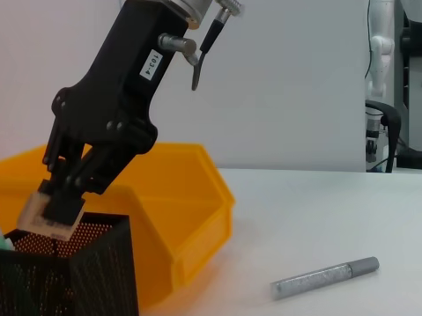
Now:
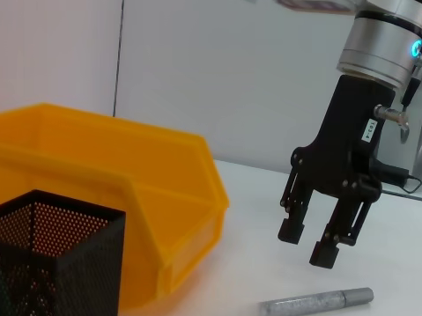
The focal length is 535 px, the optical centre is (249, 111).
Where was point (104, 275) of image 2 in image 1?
[117, 272]
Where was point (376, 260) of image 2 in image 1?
[385, 234]
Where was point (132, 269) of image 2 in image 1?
[148, 269]
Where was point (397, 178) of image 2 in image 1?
out of view
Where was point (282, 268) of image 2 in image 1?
[294, 253]
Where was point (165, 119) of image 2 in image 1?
[179, 138]
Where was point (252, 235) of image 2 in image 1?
[266, 229]
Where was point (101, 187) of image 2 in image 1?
[109, 200]
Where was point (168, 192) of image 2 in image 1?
[179, 200]
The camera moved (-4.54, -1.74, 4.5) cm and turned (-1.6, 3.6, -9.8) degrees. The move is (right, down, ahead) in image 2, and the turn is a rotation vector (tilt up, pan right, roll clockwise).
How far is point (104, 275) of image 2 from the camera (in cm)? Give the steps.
Same point in image 1: (117, 272)
Lens distortion: small
With the camera's turn undone = (117, 272) rotated by (1.6, -3.6, 9.8) degrees = (57, 231)
Disparity in x = 57 − 104 = -47 px
Pixels from centre = 57 − 249 = -192 px
Depth = (focal length × move right − pixels from centre × move ahead) / disparity = (535 × (-4.54) − (-192) × 4.5) / (-47) = (-2428.9 − (-864)) / (-47) = -1564.9 / (-47) = 33.3 cm
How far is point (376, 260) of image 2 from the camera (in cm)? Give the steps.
Same point in image 1: (385, 234)
Lens distortion: small
With the camera's turn undone = (385, 234) rotated by (1.6, -3.6, 9.8) degrees = (328, 235)
Disparity in x = 328 − 376 = -48 px
Pixels from centre = 328 − 249 = 79 px
Depth = (focal length × move right − pixels from centre × move ahead) / disparity = (535 × (-4.54) − 79 × 4.5) / (-48) = (-2428.9 − 355.5) / (-48) = -2784.4 / (-48) = 58.0 cm
